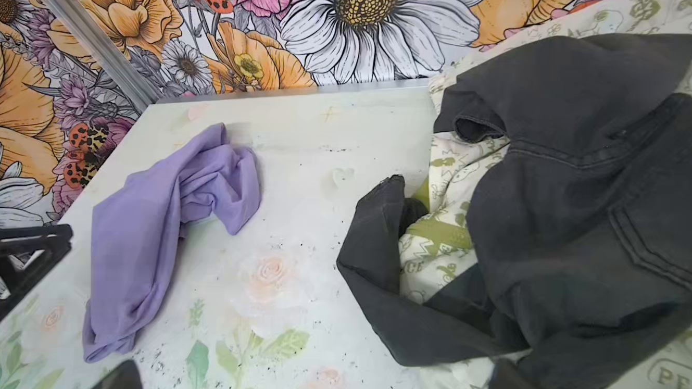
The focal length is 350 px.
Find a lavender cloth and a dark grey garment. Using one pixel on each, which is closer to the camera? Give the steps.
Lavender cloth: pixel (204, 180), depth ≈ 54.6 cm
Dark grey garment: pixel (641, 204), depth ≈ 22.8 cm
Depths: 22.8 < 54.6
Closer: dark grey garment
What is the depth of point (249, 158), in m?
0.576
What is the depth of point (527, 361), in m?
0.223
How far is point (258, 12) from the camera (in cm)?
60.4
